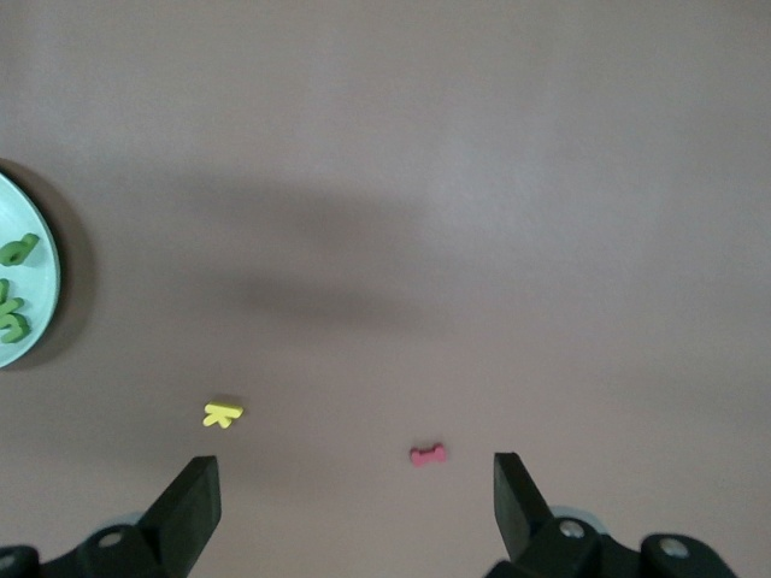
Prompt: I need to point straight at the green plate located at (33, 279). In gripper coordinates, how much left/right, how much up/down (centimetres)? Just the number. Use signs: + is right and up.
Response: (-30.7, 4.0)

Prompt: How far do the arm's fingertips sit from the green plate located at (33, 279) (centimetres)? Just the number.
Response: 40.6

